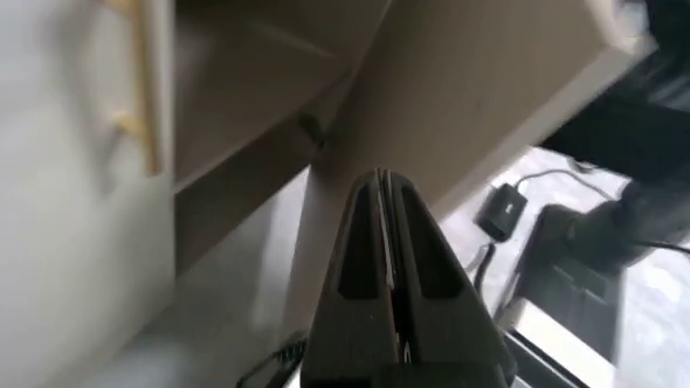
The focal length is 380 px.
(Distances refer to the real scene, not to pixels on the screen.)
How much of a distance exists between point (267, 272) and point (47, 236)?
611 millimetres

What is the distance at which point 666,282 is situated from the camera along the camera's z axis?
1.296 metres

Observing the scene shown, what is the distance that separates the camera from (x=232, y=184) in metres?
0.783

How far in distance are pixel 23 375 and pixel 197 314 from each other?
0.363 m

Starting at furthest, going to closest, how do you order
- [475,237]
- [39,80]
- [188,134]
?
[475,237] → [188,134] → [39,80]

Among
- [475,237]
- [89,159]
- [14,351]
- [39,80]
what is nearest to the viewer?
[39,80]

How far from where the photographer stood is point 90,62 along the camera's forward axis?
0.182 meters

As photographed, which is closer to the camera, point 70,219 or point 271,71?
point 70,219

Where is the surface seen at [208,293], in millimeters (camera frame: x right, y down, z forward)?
(-276, 203, 776)

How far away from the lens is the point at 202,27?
0.584 m

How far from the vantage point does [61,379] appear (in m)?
0.498

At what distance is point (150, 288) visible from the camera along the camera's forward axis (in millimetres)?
532

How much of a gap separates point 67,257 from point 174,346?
0.483m

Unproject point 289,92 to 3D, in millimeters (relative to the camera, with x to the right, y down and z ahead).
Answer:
(-83, -151, 580)

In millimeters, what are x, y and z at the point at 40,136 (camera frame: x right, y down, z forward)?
(-148, -28, 188)

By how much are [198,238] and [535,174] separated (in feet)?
4.002

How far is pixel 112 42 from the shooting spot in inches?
7.23

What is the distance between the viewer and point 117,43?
18.7 cm

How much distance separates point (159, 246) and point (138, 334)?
0.351m

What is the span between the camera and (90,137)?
220 mm

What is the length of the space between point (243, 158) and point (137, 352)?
0.415m

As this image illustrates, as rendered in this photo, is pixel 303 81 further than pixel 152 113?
Yes
